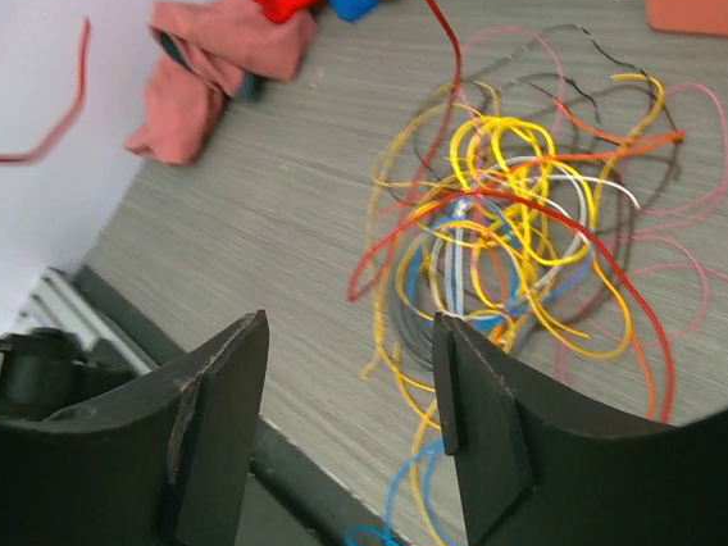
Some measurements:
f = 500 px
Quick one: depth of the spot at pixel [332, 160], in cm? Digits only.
49.6
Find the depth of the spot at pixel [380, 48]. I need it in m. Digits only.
0.517
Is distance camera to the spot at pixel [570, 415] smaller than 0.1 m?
Yes
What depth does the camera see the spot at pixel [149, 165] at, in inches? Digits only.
26.6
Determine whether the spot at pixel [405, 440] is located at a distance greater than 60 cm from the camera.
No
